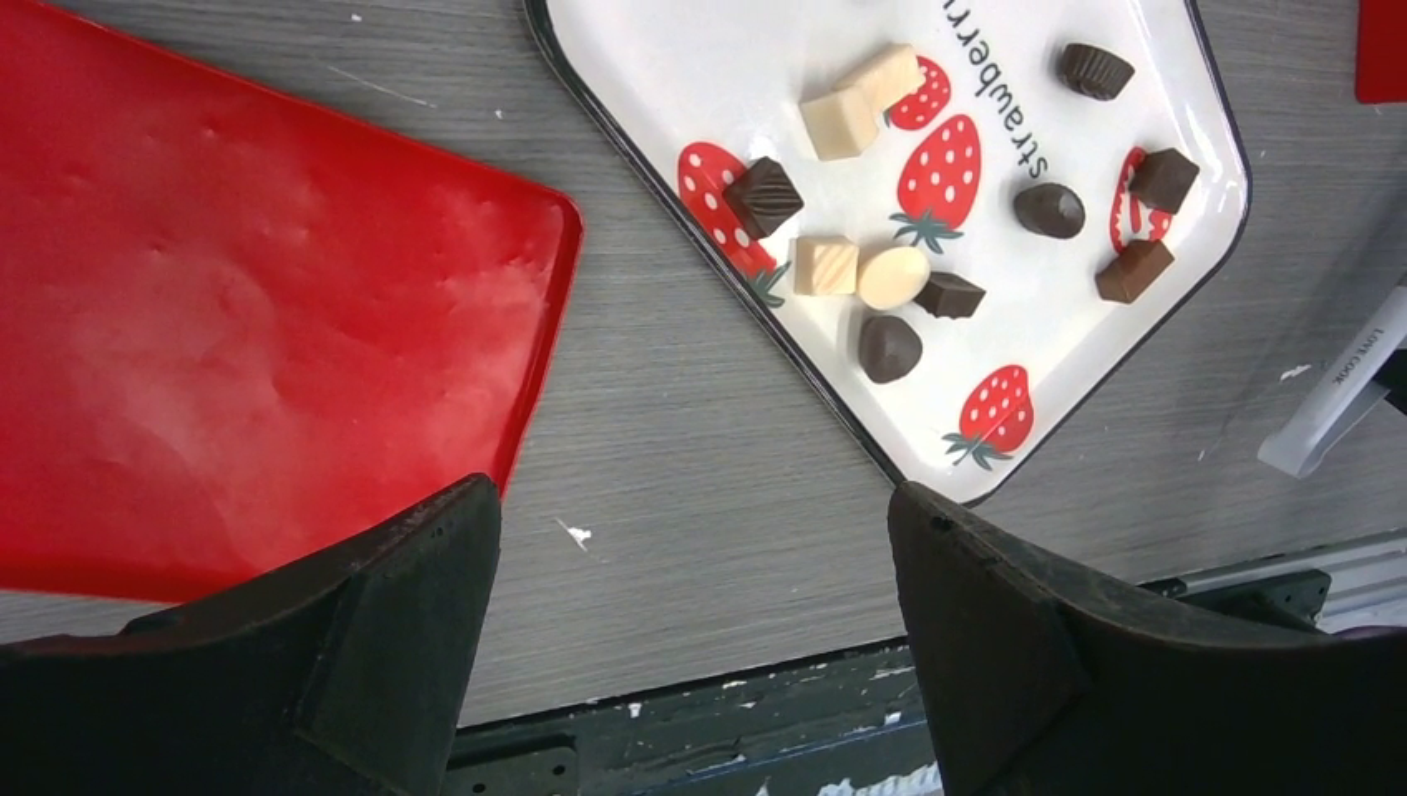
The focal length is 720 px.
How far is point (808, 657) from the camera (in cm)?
42.2
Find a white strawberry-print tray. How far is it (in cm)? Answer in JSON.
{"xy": [691, 73], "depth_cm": 29.2}
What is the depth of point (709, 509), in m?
0.365
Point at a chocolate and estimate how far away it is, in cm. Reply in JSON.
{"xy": [764, 199], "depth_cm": 30.4}
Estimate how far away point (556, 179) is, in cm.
29.1
